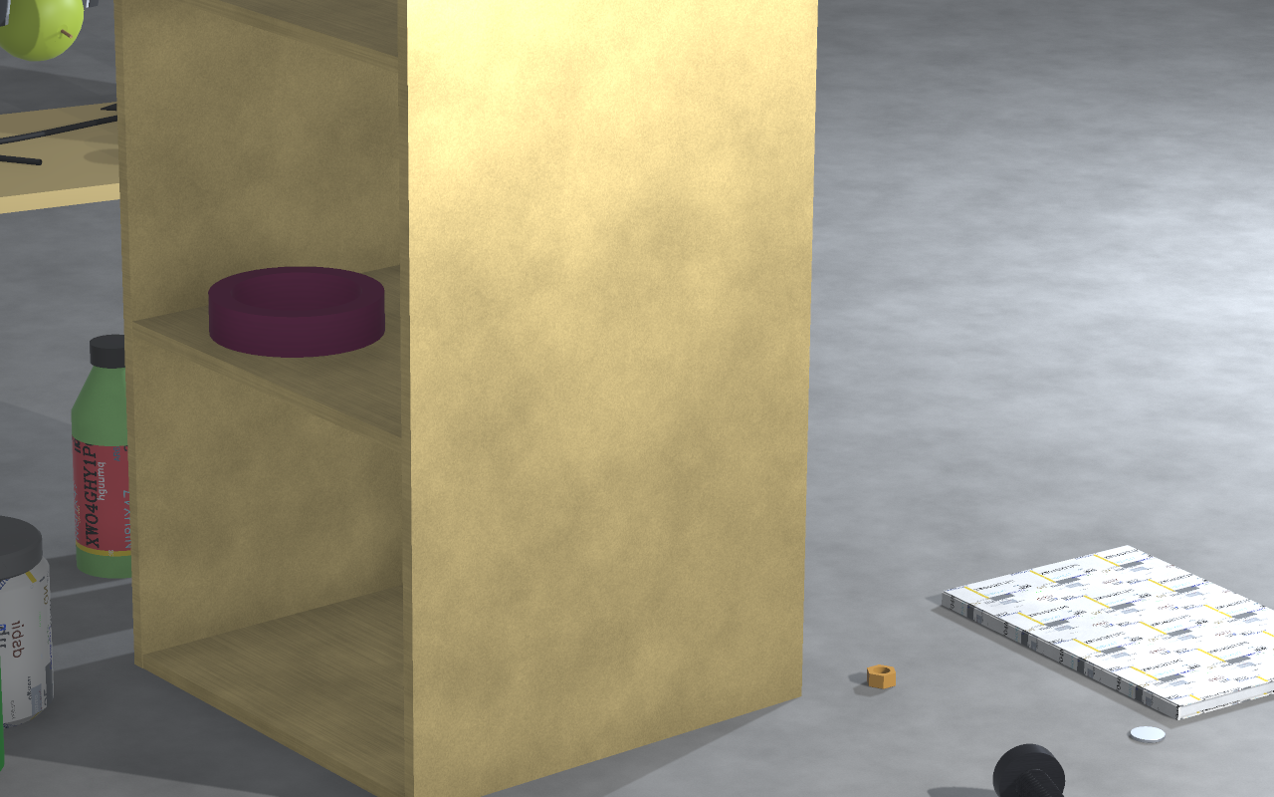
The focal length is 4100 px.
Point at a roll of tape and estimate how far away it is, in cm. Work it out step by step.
Pixel: (297, 312)
Endpoints: (209, 311), (384, 311)
Span in the image = 384 - 209 = 175 px
Physical span ≈ 10.0 cm
Distance from the camera = focal length × physical span / span in the image = 4100 × 10.0 / 175 = 234.3 cm
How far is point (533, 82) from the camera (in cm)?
217.6
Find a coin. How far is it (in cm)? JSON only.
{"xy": [1148, 734], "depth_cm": 236.7}
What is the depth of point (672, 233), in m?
2.27
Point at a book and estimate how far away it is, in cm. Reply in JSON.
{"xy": [1134, 628], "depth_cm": 250.7}
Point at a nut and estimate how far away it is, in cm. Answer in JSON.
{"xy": [881, 676], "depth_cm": 243.2}
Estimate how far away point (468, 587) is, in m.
2.23
